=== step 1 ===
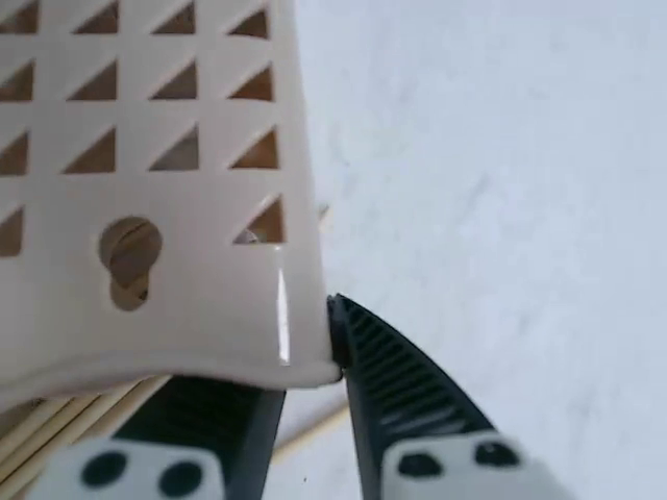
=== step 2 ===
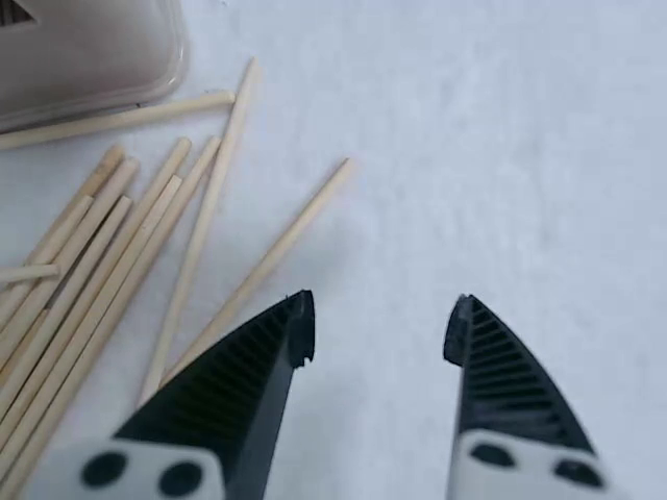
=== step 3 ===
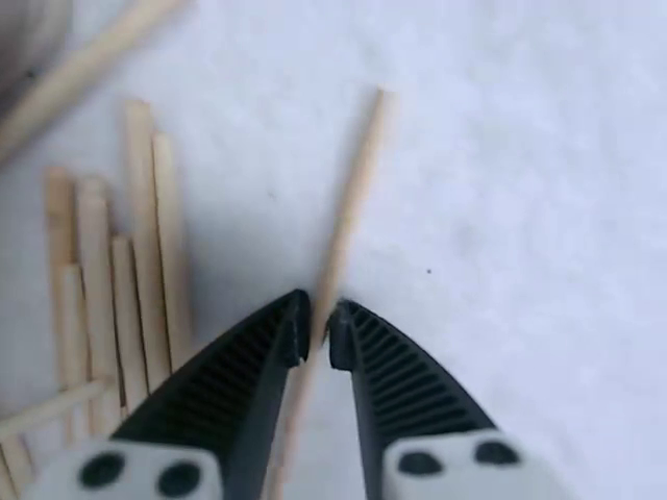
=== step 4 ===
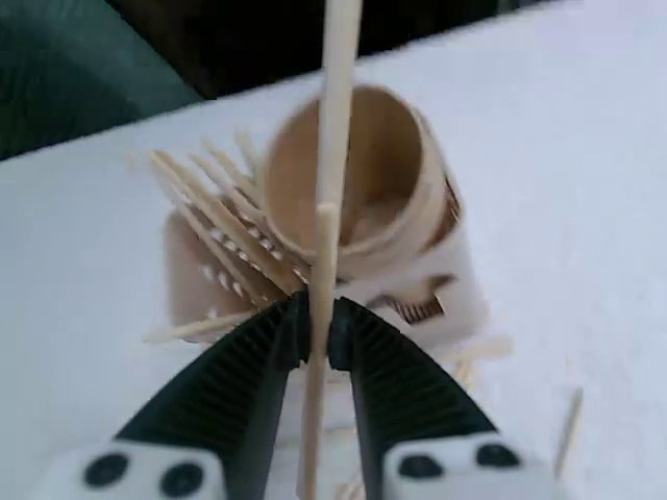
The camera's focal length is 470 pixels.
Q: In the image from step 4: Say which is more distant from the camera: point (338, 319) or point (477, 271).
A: From the camera's viewpoint, the farther of point (338, 319) and point (477, 271) is point (477, 271).
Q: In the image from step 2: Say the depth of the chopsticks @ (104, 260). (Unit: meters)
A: The camera's distance to the chopsticks @ (104, 260) comes out to 0.189 metres.
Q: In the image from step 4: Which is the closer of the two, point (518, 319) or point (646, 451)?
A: Between point (518, 319) and point (646, 451), the one that comes first in depth is point (646, 451).
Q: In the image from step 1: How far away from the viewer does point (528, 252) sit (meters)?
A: Looking through the camera, point (528, 252) is about 0.212 metres away.
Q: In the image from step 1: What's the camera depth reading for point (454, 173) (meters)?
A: The depth at point (454, 173) is 0.213 metres.
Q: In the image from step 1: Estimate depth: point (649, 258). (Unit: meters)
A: In camera coordinates, point (649, 258) has a depth of 0.219 metres.
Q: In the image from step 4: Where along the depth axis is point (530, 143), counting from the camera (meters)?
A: Measured from the camera, point (530, 143) is 0.390 metres away.
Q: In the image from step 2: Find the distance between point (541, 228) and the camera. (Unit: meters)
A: The depth at point (541, 228) is 0.203 metres.
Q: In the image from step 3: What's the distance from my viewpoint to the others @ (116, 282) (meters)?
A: In camera coordinates, the others @ (116, 282) have a depth of 0.138 metres.
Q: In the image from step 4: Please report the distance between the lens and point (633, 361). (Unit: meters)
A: Point (633, 361) has a depth from the camera of 0.301 metres.
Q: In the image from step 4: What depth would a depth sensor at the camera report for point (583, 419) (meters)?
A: Looking through the camera, point (583, 419) is about 0.298 metres away.
